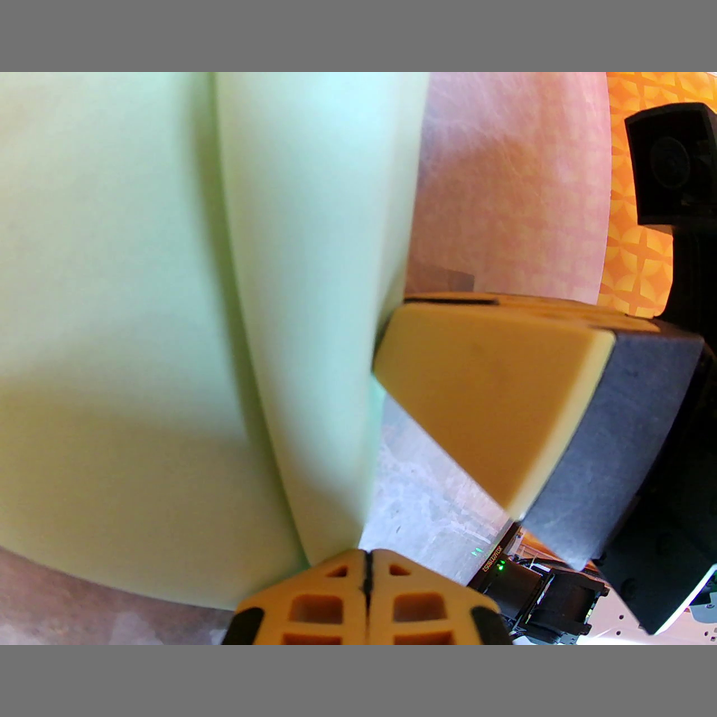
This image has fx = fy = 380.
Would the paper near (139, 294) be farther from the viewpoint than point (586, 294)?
No
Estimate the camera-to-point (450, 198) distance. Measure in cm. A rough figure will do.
8
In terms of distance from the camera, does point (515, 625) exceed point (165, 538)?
Yes
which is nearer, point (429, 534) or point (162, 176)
point (162, 176)
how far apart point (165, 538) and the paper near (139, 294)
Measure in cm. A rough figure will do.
4
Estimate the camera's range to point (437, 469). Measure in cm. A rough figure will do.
13
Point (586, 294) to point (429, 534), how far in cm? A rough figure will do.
28
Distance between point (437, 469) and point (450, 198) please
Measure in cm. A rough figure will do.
9
